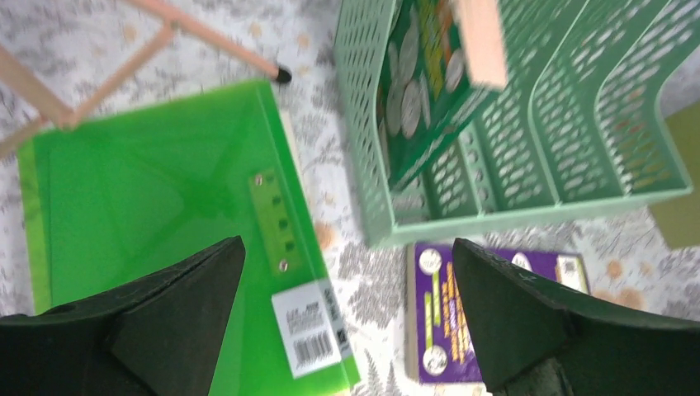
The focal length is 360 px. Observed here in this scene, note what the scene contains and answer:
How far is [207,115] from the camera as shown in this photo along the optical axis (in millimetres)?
366

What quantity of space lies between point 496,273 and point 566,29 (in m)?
0.285

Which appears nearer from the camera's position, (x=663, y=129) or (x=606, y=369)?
(x=606, y=369)

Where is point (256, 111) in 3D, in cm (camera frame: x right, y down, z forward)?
(-9.9, -9.4, 36.9)

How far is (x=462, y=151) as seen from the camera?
12.77 inches

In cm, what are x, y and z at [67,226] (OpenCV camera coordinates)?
(-26.1, 2.3, 32.3)

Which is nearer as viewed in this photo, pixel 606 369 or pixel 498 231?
pixel 606 369

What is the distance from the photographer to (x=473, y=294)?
0.124m

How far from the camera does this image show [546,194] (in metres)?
0.335

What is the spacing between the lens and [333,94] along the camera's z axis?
0.419 metres

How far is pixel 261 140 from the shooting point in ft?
1.178

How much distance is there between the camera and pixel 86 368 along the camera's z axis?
0.062 meters

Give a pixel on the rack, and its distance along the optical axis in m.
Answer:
[578,124], 0.386 m

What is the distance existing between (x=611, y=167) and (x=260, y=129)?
358mm

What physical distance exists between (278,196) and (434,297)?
18.0cm

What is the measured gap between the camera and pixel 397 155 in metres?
0.332

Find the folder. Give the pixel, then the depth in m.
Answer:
(156, 206), 0.335 m

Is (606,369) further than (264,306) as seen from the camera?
No

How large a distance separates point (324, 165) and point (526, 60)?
228 mm
